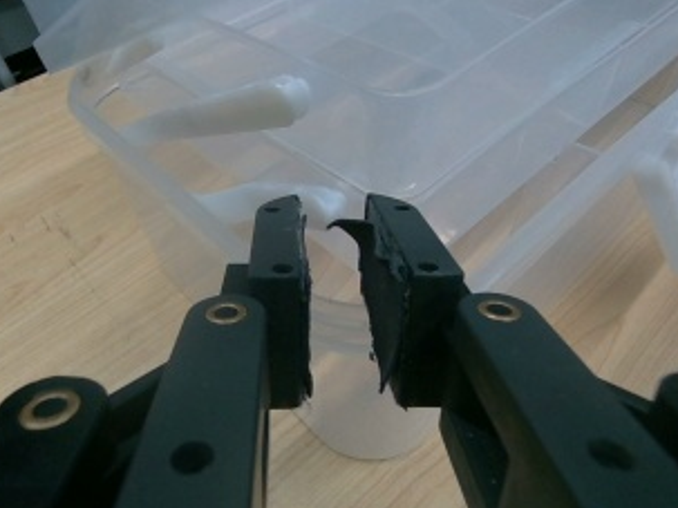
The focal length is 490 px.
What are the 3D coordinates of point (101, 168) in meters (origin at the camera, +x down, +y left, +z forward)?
(-0.059, 0.164, 0.323)

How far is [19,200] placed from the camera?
30.5cm

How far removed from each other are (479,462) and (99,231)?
0.882 feet

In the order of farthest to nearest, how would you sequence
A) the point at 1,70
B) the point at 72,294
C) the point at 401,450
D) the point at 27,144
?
the point at 1,70
the point at 27,144
the point at 72,294
the point at 401,450

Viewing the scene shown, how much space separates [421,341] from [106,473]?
5.4 cm

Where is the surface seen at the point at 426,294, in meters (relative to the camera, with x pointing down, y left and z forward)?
(0.007, -0.015, 0.084)

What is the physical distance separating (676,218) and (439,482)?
0.12m

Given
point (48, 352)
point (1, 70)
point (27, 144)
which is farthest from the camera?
point (1, 70)

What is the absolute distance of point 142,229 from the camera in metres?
0.28

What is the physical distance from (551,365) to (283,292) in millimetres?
43

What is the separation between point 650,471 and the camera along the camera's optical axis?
5.2 cm

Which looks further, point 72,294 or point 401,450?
point 72,294

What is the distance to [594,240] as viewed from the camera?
0.836 ft

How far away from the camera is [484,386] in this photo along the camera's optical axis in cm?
6.9

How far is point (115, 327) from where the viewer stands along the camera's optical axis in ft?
0.77

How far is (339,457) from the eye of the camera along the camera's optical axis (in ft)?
0.63

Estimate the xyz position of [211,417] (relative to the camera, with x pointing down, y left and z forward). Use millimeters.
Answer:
(19, 15, 56)

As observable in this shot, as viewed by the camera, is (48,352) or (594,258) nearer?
(48,352)

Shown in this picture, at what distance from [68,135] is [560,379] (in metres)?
0.39

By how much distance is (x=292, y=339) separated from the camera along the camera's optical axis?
0.09m

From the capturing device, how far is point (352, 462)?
190mm

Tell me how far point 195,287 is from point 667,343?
215mm

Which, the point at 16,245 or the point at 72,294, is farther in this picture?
the point at 16,245
